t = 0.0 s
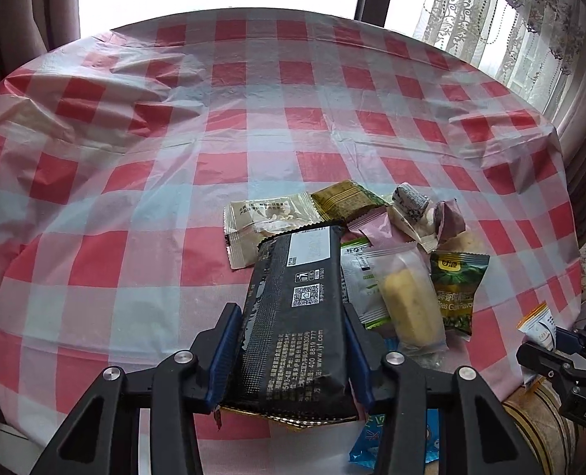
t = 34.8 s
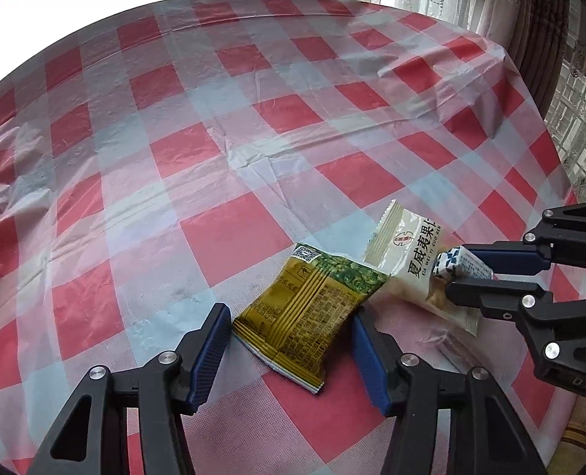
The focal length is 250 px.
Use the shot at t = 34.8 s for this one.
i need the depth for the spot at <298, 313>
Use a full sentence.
The depth of the spot at <298, 313> is 10.9 cm.
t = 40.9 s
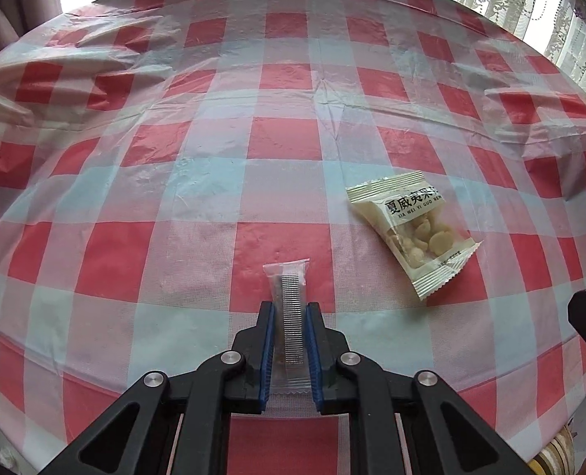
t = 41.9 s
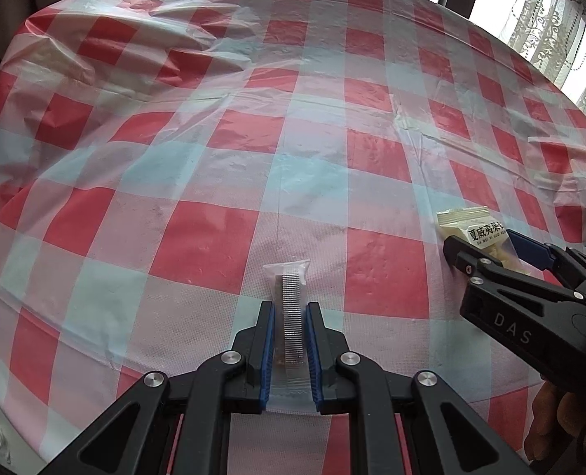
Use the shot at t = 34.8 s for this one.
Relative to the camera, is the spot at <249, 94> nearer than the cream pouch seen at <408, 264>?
No
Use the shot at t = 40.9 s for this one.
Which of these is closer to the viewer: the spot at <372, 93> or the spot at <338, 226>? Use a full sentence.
Depth-wise, of the spot at <372, 93> and the spot at <338, 226>, the nearer is the spot at <338, 226>.
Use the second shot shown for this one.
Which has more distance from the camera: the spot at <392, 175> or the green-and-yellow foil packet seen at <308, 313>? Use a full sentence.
Of the green-and-yellow foil packet seen at <308, 313> and the spot at <392, 175>, the more remote from the camera is the spot at <392, 175>.
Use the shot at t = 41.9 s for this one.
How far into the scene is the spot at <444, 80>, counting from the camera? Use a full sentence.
The spot at <444, 80> has a depth from the camera of 26.8 cm.
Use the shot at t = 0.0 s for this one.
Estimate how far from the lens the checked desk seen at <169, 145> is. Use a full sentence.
Looking through the camera, the checked desk seen at <169, 145> is about 28.0 cm away.
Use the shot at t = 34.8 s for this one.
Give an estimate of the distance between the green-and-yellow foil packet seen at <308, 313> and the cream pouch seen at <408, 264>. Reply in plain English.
Straight-line distance, the green-and-yellow foil packet seen at <308, 313> to the cream pouch seen at <408, 264>: 6.1 cm.
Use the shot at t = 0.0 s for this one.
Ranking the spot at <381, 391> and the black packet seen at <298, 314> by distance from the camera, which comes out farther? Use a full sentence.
Between the spot at <381, 391> and the black packet seen at <298, 314>, the one lying at greater depth is the black packet seen at <298, 314>.
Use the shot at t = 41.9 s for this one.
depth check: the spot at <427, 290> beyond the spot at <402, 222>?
No
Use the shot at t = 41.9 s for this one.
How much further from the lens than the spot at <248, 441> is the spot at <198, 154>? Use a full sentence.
Behind the spot at <248, 441>, at a greater camera distance, sits the spot at <198, 154>, by 8.9 cm.
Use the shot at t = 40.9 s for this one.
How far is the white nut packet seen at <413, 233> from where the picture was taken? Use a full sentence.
The distance from the camera to the white nut packet seen at <413, 233> comes out to 13.8 cm.
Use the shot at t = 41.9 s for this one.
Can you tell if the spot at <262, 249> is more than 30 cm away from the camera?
No
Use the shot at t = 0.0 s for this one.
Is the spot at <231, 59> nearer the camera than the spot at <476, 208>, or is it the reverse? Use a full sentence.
Depth-wise, of the spot at <231, 59> and the spot at <476, 208>, the nearer is the spot at <476, 208>.
